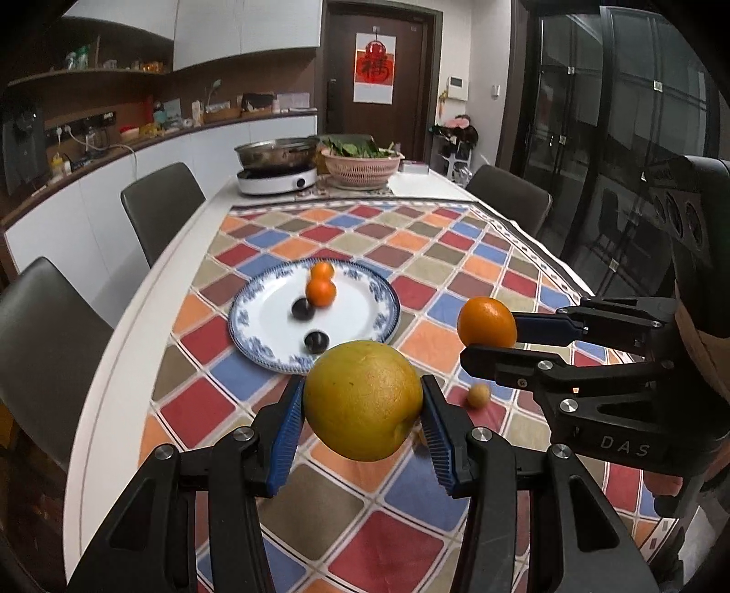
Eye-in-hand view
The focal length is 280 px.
**Question:** How far apart are the spot at pixel 412,485 and the spot at pixel 469,84 in real space, point to point? Don't use digits.
**Answer:** two hundred sixty-two centimetres

**Question:** Depth estimate for the spot at pixel 214,141, please. Don't use digits.
**Answer:** one hundred forty-five centimetres

**Question:** i need the depth for the spot at pixel 397,431
Don't use digits.
**Answer:** nine centimetres

**Question:** What's the camera's distance to the spot at pixel 344,155? Don't use digits.
**Answer:** eighty centimetres

**Question:** What's the 3D distance the spot at pixel 326,276 to the spot at pixel 397,431? Don't use digits.
**Answer:** thirty-two centimetres

**Question:** Work out how far the spot at pixel 412,485 is from the camera's viewpoint. Don't use digits.
**Answer:** twenty centimetres

**Question:** Is it the spot at pixel 326,276 or the spot at pixel 369,128 that's farther from the camera?
**Answer:** the spot at pixel 369,128

